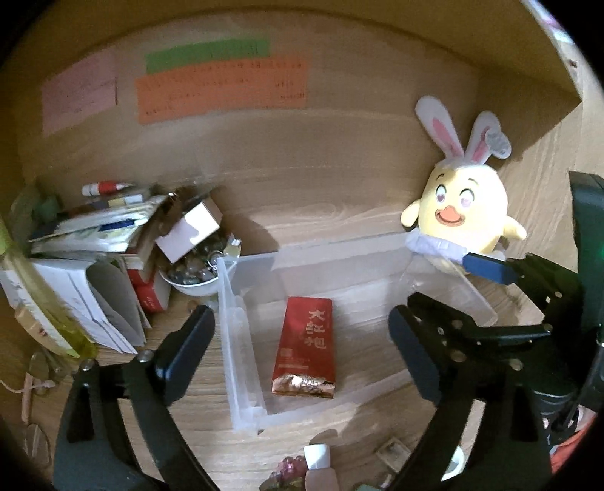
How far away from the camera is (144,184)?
245mm

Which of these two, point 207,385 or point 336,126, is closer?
point 207,385

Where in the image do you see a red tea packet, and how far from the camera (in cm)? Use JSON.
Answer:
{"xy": [306, 348], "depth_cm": 21.3}

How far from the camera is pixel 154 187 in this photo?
0.248 metres

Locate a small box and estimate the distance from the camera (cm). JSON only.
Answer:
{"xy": [190, 232], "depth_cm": 22.9}

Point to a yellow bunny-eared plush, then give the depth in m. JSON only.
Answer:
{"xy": [461, 204], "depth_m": 0.261}

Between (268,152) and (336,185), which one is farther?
(336,185)

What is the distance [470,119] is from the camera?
11.66 inches

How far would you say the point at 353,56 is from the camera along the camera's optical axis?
21.6cm

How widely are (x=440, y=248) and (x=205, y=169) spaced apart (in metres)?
0.321

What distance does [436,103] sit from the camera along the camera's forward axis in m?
0.252

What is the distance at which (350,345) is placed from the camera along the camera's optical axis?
0.235 meters

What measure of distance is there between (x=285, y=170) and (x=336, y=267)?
14.1 cm

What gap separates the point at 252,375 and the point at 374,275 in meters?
0.204

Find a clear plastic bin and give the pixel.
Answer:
[245,340]

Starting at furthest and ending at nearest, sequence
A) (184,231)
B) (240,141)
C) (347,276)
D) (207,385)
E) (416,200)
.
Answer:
1. (416,200)
2. (347,276)
3. (240,141)
4. (184,231)
5. (207,385)

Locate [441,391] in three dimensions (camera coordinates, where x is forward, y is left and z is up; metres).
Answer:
(0.055, -0.046, -0.049)

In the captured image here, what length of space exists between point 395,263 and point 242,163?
245 millimetres

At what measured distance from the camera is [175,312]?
256 millimetres

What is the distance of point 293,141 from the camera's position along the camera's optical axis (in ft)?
0.900

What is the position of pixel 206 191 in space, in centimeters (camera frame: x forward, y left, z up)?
(28.0, 12.4, 7.0)
